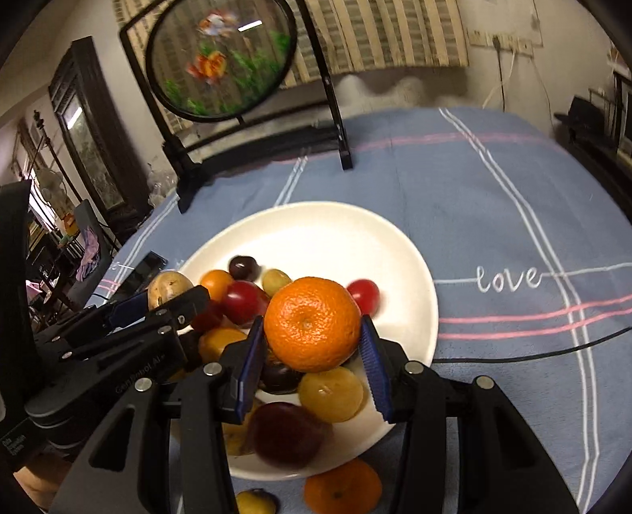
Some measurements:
Can you see a blue striped tablecloth? yes
Which of the surface at x=417, y=388 and the mandarin orange located at x=311, y=330 is at the greater distance from the camera? If it isn't there, say missing. the mandarin orange located at x=311, y=330
